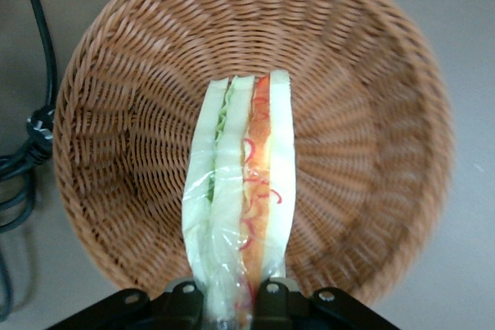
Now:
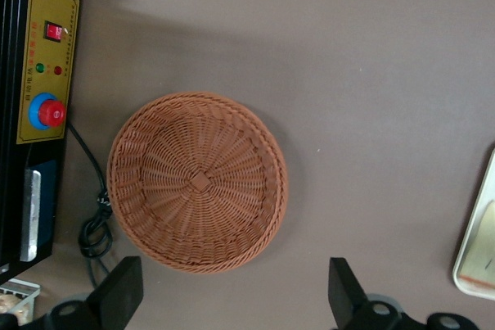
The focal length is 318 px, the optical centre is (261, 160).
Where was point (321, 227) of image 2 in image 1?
[428, 301]
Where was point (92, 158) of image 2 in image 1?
[47, 39]
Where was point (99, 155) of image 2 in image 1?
[60, 37]
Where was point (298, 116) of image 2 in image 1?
[467, 95]
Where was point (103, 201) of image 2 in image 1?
[40, 126]
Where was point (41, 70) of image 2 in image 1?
out of view
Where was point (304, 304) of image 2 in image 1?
out of view
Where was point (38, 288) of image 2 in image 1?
out of view
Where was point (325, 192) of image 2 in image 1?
[459, 243]
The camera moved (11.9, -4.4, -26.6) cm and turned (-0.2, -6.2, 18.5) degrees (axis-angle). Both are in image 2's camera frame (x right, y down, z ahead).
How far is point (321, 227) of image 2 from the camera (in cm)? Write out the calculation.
Same point in image 1: (428, 301)
Lens distortion: small
Without the rotation = (428, 301) rotated by (0.2, 6.2, -18.5) degrees = (514, 240)
Shift in x = 514 - 321 = 193 px
Pixels from centre = 514 - 261 = 253 px
Depth = (focal length × move right - pixels from centre × move ahead) / shift = (318 × 11.9 - 253 × (-26.6)) / 193 = (3784.2 - (-6729.8)) / 193 = 10514 / 193 = 54.5 cm
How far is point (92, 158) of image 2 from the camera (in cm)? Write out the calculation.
Same point in image 1: (47, 39)
Lens distortion: small
Without the rotation = (47, 39) rotated by (0.2, 6.2, -18.5) degrees = (68, 110)
Shift in y = 110 - 158 = -48 px
Pixels from centre = 110 - 160 = -50 px
Depth = (focal length × move down - pixels from centre × move ahead) / shift = (318 × (-4.4) - (-50) × (-26.6)) / (-48) = (-1399.2 - 1330) / (-48) = -2729.2 / (-48) = 56.9 cm
